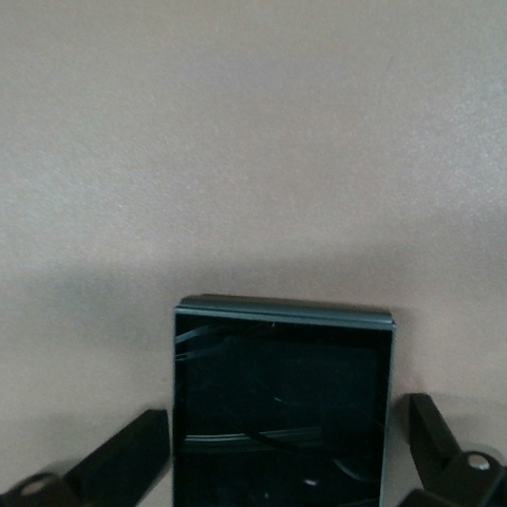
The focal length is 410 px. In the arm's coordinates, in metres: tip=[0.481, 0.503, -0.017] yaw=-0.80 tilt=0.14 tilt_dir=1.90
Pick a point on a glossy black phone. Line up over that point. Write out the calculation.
Glossy black phone: pixel (281, 412)
Where the gripper would land: (288, 403)
Error right in the image ≈ 0.003 m
Error up in the image ≈ 0.010 m, after correcting for the viewing angle (in raw pixels, the point is below the landing spot)
Image right, in the arm's axes = (cos(yaw), sin(yaw)) = (cos(-0.80), sin(-0.80)) = (0.697, -0.717)
Image up, in the arm's axes = (-sin(yaw), cos(yaw)) = (0.717, 0.697)
Move = error right × image right + error up × image up = 0.003 × (0.697, -0.717) + 0.010 × (0.717, 0.697) = (0.009, 0.005) m
New position = tip + move = (0.481, 0.503) + (0.009, 0.005) = (0.490, 0.508) m
Distance to move = √(0.009² + 0.005²) = 0.010 m
Lined up before moving (within 0.02 m)? 0.010 < 0.02, so yes
